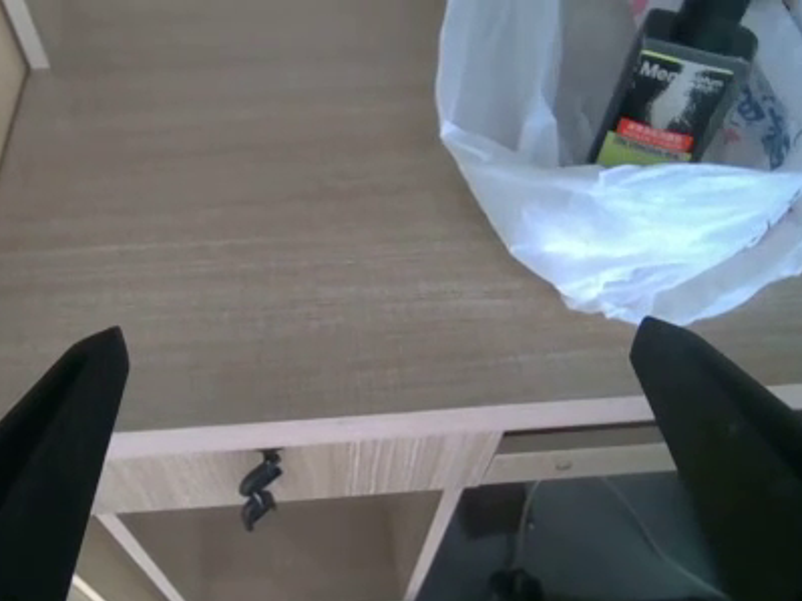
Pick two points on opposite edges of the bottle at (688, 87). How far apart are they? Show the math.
True size ≈ 6.2 cm
Opposite edges: (627, 64), (732, 105)
Size in the image = √((732 − 627)² + (105 − 64)²) = 113 px
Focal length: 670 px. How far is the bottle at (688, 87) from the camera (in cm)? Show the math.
Distance from the camera = focal length × true size / size in the image = 670 × 6.2 / 113 = 36.8 cm
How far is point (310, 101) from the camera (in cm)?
49.0
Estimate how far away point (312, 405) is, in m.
0.350
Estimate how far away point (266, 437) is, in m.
0.355
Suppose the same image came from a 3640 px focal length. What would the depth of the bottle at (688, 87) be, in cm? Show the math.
Distance from the camera = focal length × true size / size in the image = 3640 × 6.2 / 113 = 199.7 cm
